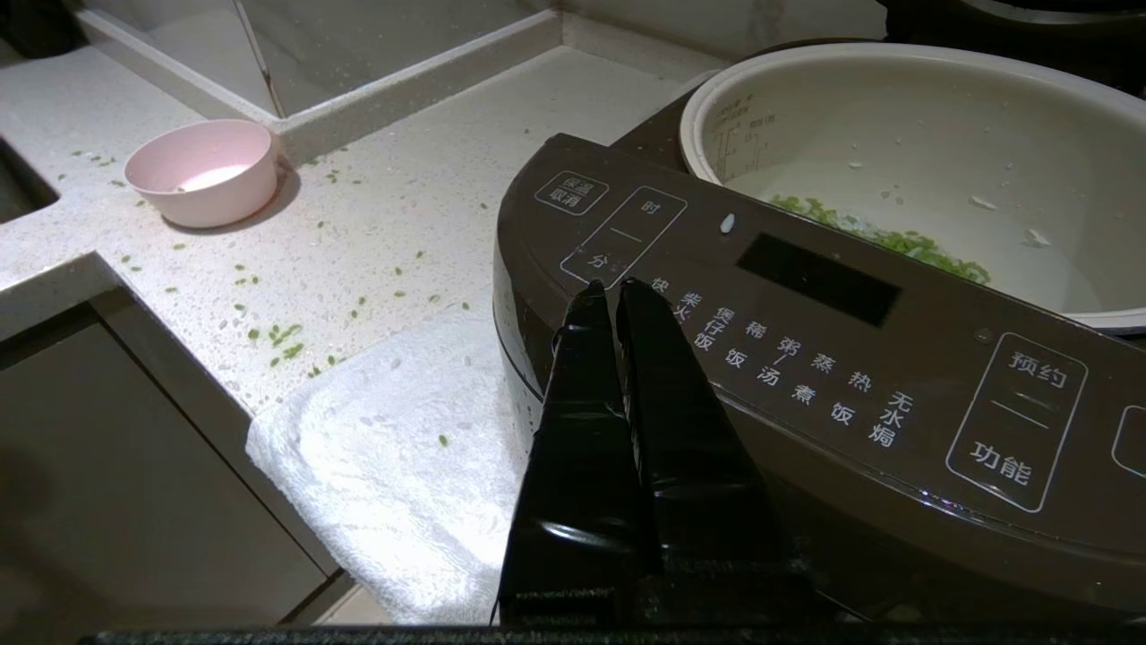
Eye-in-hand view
camera-nearest of the pink bowl and the white towel = The white towel.
object width the pink bowl = 0.118 meters.
distance the pink bowl near (200, 171) to the white towel near (404, 500) = 0.425 meters.
